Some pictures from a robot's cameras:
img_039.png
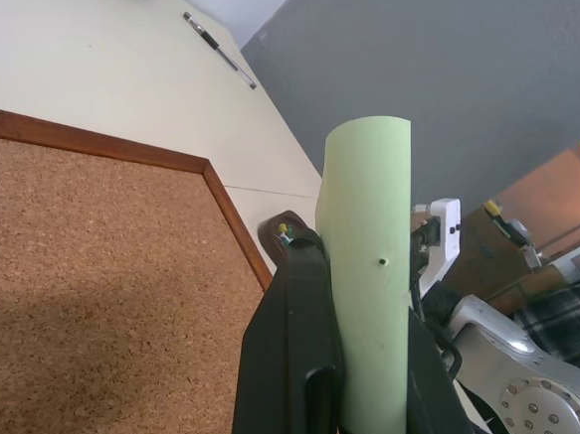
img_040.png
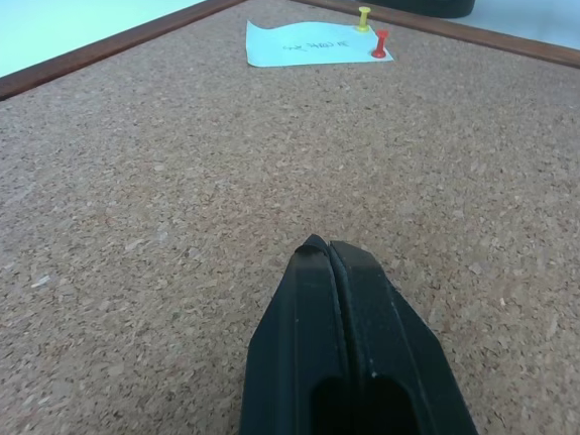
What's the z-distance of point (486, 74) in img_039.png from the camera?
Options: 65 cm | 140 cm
65 cm
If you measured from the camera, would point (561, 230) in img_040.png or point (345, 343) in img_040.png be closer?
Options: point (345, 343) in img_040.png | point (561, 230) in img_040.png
point (345, 343) in img_040.png
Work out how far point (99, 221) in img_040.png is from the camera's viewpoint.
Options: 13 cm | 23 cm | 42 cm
13 cm
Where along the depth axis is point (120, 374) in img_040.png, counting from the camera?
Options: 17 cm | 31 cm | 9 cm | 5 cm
9 cm
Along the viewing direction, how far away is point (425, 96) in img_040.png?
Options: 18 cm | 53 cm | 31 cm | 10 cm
18 cm
